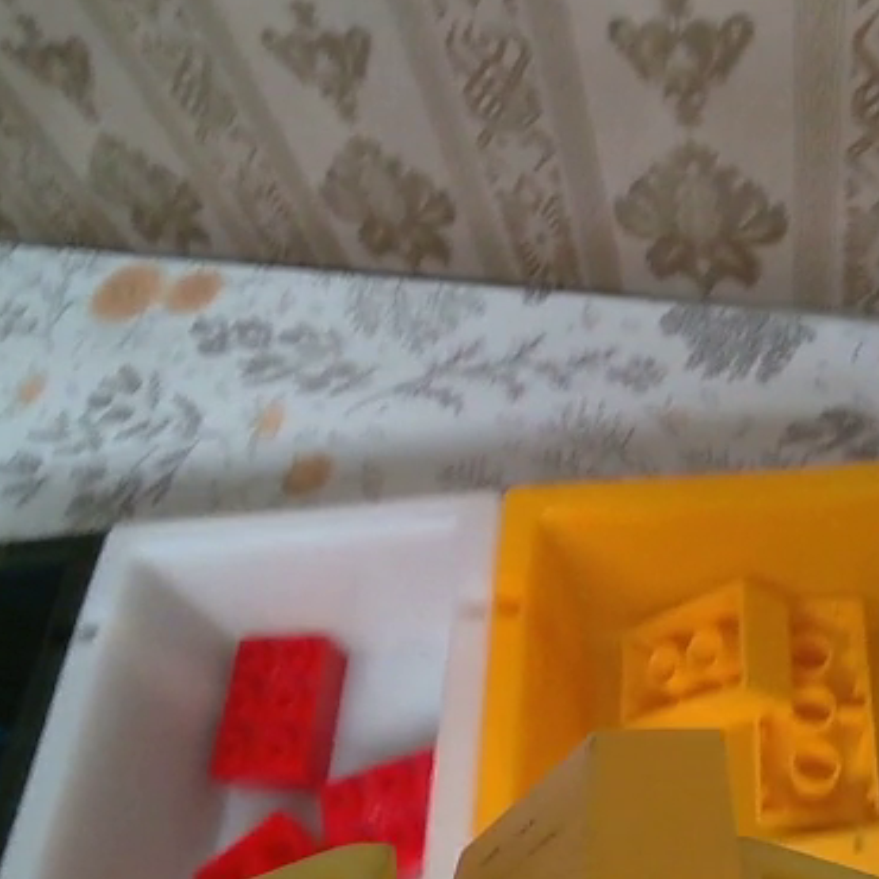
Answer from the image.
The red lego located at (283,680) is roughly 3.6 centimetres across.
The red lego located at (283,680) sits 30.0 centimetres from the camera.
